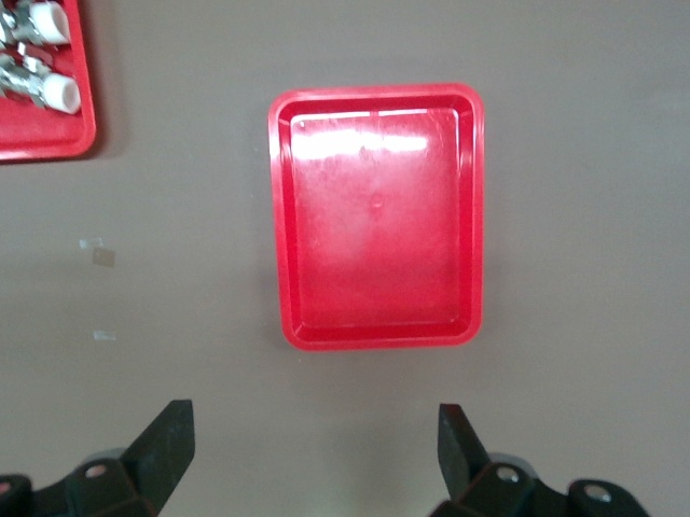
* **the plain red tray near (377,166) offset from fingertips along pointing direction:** 40.0 centimetres
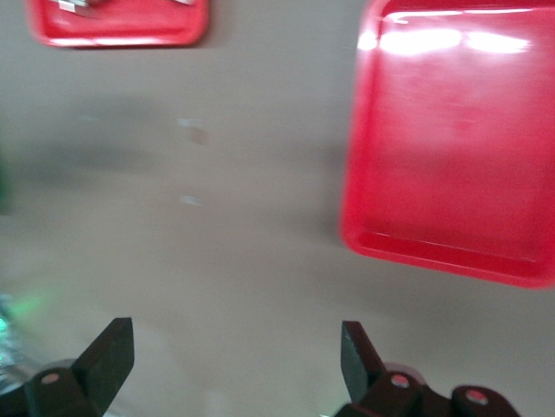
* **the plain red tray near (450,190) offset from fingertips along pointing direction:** 29.1 centimetres
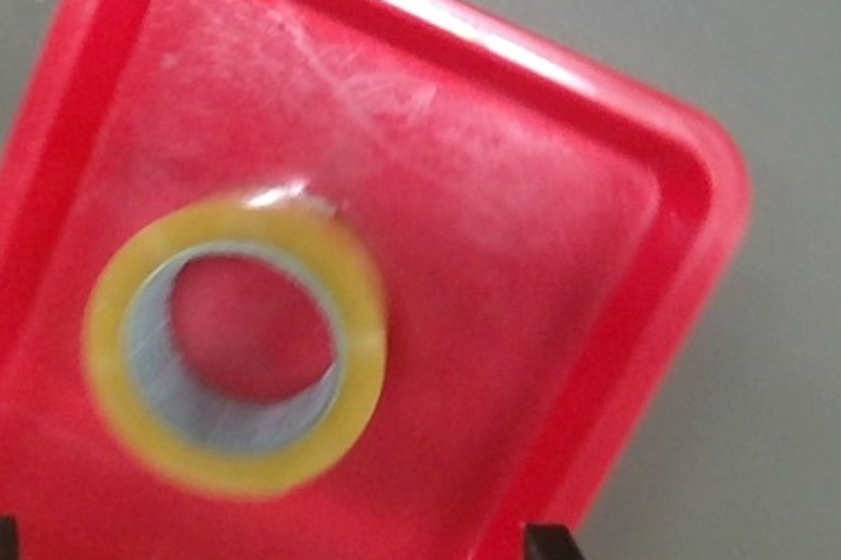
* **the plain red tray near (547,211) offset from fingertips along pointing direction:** 18.5 centimetres
